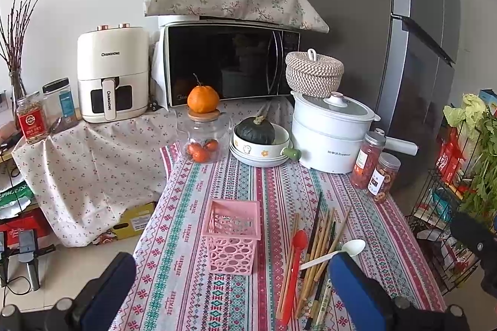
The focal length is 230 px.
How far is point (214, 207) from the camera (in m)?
0.356
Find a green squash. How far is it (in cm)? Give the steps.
Location: (257, 130)
Edge pixels: (234, 130), (274, 130)
Span in the image = 274 − 234 = 40 px
Physical span ≈ 10.4 cm
Depth = focal length × physical span / span in the image = 230 × 10.4 / 40 = 59.8 cm
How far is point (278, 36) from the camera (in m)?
0.606
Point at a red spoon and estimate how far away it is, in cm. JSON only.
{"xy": [299, 241], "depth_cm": 39.9}
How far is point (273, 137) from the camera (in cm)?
57.6
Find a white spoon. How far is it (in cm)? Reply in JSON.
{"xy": [353, 246], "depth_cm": 38.1}
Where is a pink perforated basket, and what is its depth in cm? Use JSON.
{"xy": [230, 224], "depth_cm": 37.0}
